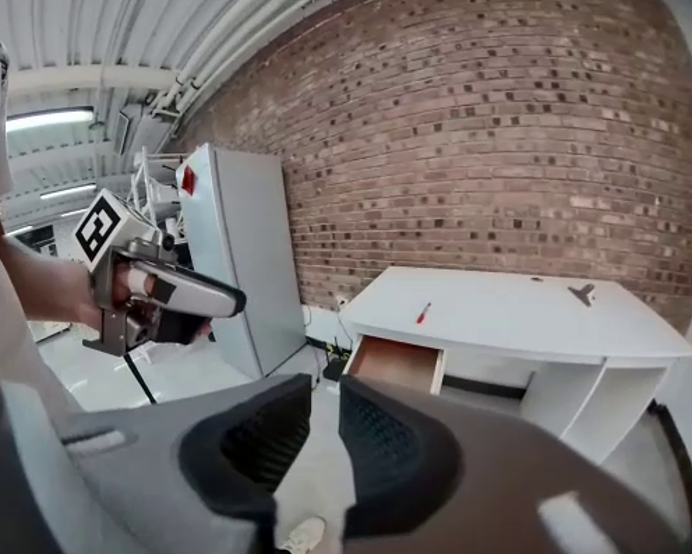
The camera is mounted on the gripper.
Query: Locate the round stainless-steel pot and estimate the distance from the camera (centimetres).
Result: Round stainless-steel pot not found
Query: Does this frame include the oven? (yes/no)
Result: No
